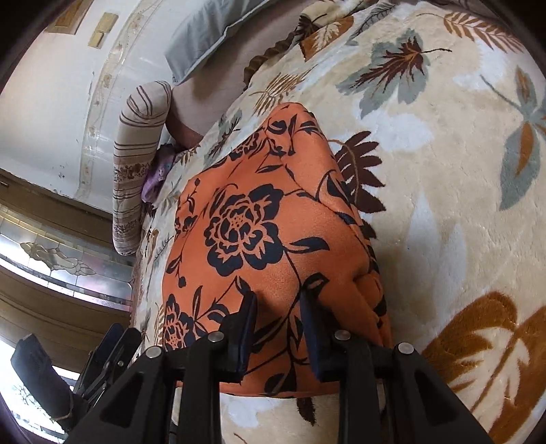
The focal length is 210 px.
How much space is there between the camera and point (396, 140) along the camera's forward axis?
0.130m

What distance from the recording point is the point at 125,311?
91.3 centimetres

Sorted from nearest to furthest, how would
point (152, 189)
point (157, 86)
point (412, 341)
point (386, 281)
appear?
point (412, 341) < point (386, 281) < point (157, 86) < point (152, 189)

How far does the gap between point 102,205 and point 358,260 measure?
151.4cm

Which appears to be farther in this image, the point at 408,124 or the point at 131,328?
the point at 131,328

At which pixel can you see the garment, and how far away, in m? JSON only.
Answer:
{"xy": [259, 232], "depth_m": 0.140}

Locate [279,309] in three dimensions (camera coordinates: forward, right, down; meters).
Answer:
(0.116, 0.002, 0.040)

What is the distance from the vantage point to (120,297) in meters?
0.932

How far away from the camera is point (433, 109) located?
4.19 inches

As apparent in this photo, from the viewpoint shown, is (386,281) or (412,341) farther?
(386,281)

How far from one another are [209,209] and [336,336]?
15.8 centimetres

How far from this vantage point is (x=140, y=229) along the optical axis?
79.4 cm

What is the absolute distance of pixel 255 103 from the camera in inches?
14.13

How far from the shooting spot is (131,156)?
468 millimetres

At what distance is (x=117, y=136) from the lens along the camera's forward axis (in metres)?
0.395

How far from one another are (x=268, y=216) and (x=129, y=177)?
629 millimetres

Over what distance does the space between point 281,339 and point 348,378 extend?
6.0cm

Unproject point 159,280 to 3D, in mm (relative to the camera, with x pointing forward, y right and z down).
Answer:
(461, -294, 100)
